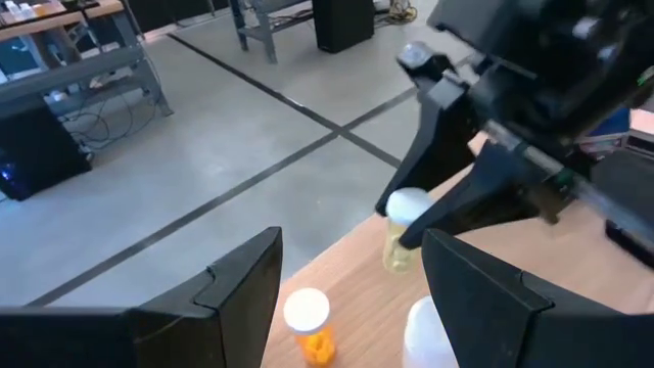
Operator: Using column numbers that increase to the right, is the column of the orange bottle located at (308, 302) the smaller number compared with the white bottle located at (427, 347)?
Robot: yes
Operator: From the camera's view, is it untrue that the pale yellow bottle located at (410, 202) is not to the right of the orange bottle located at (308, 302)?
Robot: yes
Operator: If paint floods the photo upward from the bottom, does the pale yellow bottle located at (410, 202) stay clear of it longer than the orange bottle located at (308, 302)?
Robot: yes
